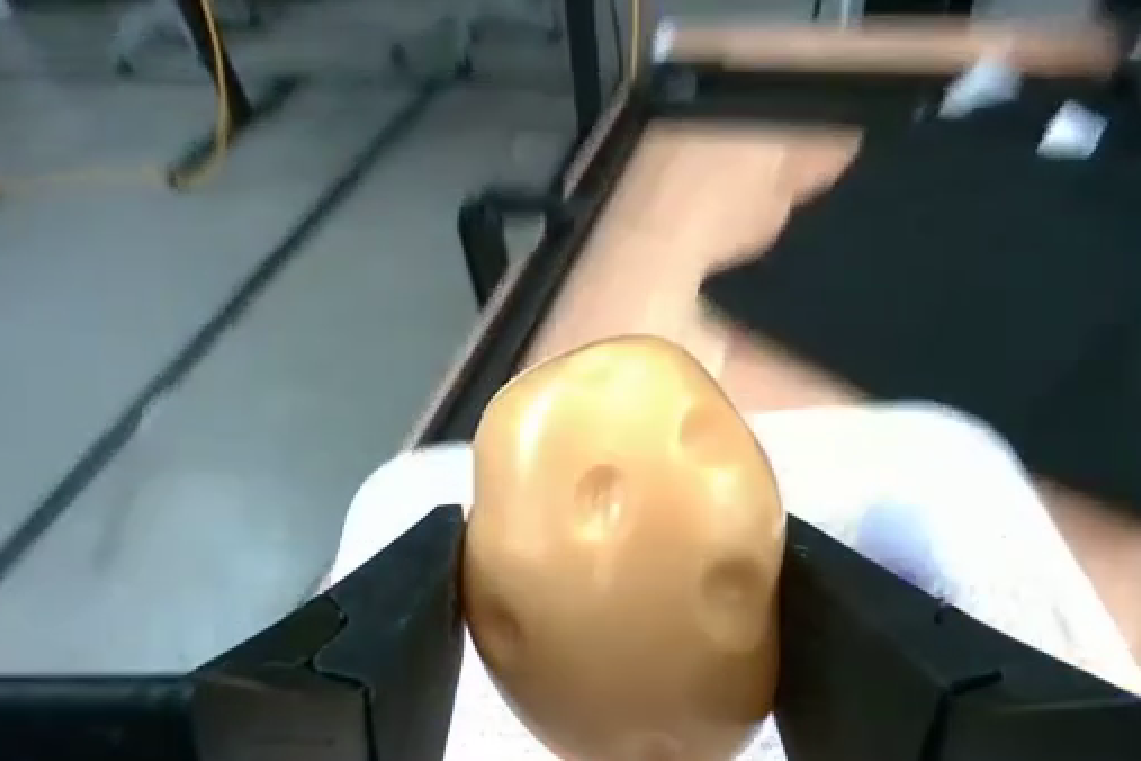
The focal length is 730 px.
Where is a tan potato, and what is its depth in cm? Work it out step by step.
Pixel: (624, 521)
Edge pixels: (463, 553), (780, 568)
Size in the image = sqrt((780 - 463)^2 + (568 - 553)^2) = 317 px
True size ≈ 3.7 cm
Distance from the camera = focal length * true size / size in the image = 730 * 3.7 / 317 = 8.5 cm
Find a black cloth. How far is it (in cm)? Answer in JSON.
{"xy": [1016, 284], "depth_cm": 34.8}
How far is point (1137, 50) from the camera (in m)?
0.46
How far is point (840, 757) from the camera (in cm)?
7.6
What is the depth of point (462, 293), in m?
1.83
